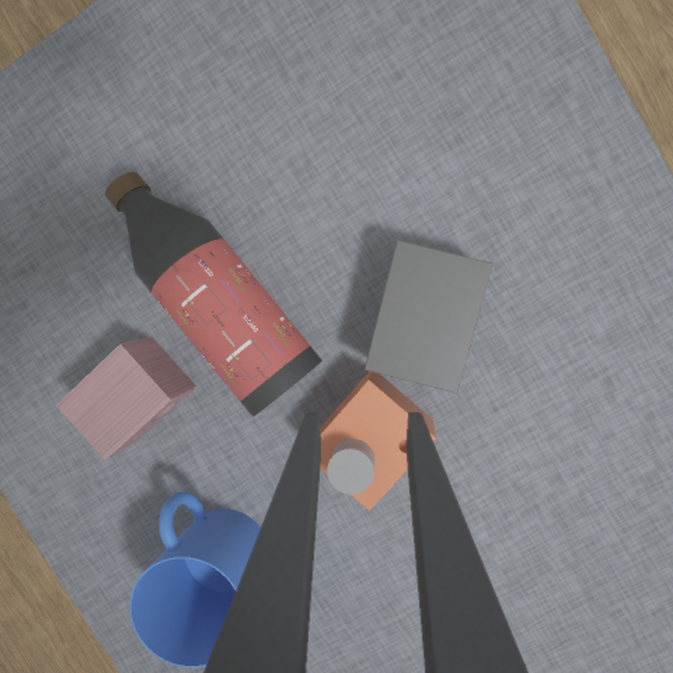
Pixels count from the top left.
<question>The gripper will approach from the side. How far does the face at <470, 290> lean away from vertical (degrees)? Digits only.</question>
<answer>90</answer>
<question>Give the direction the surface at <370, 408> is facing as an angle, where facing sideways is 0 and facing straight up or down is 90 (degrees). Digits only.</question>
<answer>90</answer>
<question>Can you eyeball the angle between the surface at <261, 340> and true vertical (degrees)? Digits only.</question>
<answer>61</answer>
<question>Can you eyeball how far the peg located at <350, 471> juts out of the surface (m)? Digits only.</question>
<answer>0.023</answer>
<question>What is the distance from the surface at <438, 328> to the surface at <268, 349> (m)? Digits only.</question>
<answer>0.121</answer>
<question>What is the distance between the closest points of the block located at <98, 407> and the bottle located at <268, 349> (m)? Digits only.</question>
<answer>0.037</answer>
